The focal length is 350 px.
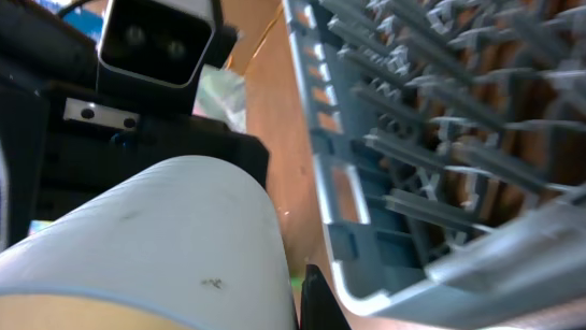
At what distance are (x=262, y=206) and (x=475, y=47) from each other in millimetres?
253

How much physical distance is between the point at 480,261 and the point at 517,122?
0.14m

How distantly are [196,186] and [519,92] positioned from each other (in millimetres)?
246

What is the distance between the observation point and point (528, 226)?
0.14 meters

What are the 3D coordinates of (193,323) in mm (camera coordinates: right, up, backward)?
(-17, -26, -57)

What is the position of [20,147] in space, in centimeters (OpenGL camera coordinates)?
(-10.4, 0.7, -13.0)

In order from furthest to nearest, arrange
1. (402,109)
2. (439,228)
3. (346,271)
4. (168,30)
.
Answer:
1. (402,109)
2. (439,228)
3. (346,271)
4. (168,30)

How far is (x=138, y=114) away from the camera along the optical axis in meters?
0.18

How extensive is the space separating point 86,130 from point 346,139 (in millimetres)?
217

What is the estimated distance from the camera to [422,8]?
343mm

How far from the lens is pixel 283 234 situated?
494 mm

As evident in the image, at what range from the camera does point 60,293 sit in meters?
0.06

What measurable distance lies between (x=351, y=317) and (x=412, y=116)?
0.662ft

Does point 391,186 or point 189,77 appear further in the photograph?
point 391,186

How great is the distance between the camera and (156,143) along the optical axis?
0.18 m

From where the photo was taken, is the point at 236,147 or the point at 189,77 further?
the point at 236,147

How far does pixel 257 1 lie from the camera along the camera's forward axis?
74.2 centimetres

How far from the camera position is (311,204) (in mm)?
455

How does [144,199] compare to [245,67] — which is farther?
[245,67]

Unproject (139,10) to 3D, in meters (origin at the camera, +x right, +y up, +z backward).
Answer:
(-0.064, 0.065, -0.145)

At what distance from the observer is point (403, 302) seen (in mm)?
184

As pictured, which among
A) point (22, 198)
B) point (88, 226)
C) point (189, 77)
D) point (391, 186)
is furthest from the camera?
point (391, 186)
